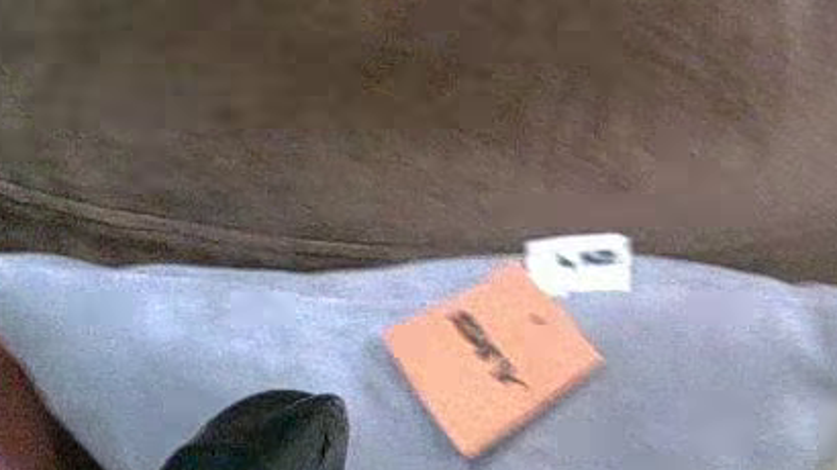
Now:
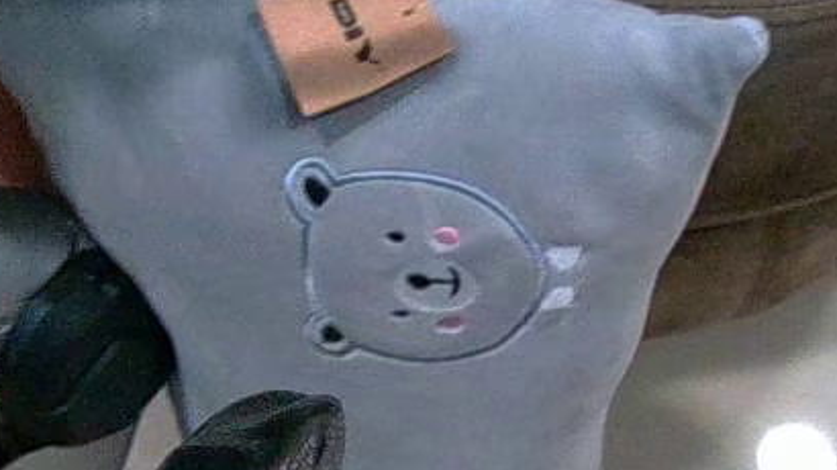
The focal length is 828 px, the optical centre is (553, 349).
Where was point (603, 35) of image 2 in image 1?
[756, 329]
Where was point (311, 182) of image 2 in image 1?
out of view
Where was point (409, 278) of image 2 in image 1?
out of view
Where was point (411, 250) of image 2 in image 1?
out of view
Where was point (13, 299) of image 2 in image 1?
out of view
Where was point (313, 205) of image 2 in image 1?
out of view
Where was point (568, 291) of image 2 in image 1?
out of view
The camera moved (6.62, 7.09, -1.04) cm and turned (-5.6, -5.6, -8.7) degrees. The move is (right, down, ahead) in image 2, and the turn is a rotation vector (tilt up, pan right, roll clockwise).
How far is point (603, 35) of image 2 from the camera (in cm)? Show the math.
In image 1: (756, 329)
Lens distortion: small
With the camera's turn undone = (756, 329) rotated by (5.6, 5.6, 8.7) degrees = (852, 284)
Disparity in x = 852 - 603 = 249 px
Pixels from centre = 852 - 553 = 299 px
Depth = (focal length * move right - pixels from centre * move ahead) / disparity = (828 * 6.62 - 299 * (-1.04)) / 249 = (5481.36 - (-310.96)) / 249 = 5792.32 / 249 = 23.3 cm
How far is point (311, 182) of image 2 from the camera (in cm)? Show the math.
In image 1: out of view, so can't triangulate
Depth by eye ≈ 25.0 cm
